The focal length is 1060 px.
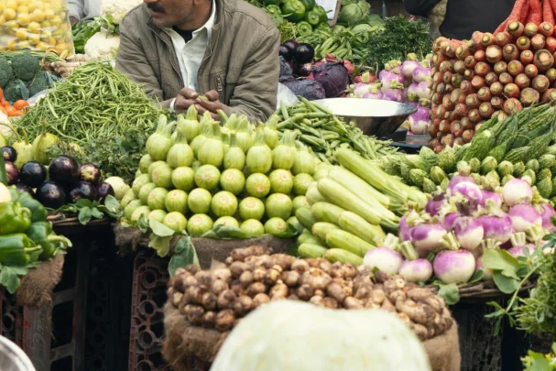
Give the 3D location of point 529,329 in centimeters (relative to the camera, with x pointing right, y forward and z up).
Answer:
(73, 308, -42)

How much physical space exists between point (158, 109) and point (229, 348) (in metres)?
3.33

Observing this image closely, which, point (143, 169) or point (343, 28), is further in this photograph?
point (343, 28)

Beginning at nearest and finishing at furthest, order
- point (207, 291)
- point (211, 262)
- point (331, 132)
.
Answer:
point (207, 291), point (211, 262), point (331, 132)

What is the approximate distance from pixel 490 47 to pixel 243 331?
3.19 metres

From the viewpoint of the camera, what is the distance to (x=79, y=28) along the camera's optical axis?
786 centimetres

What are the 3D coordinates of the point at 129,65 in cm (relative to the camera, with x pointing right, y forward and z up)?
(-73, 521, 59)

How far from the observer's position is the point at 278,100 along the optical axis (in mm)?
5682

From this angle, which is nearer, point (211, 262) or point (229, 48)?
point (211, 262)

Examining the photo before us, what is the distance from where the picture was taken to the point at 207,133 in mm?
4060

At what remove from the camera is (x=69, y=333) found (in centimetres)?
427

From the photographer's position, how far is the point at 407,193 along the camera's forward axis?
12.7 feet

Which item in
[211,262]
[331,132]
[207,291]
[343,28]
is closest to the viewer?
[207,291]

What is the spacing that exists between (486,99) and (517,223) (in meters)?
1.01

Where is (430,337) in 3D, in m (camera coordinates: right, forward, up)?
(0.43, 2.99, -0.43)

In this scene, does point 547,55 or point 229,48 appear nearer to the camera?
point 547,55

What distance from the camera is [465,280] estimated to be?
340 cm

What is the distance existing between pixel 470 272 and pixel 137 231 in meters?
1.22

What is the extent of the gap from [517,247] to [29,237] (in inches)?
64.1

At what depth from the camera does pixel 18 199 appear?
369 centimetres

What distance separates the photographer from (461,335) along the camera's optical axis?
136 inches

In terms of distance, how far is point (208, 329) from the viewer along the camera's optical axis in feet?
10.1

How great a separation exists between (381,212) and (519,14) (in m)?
1.36
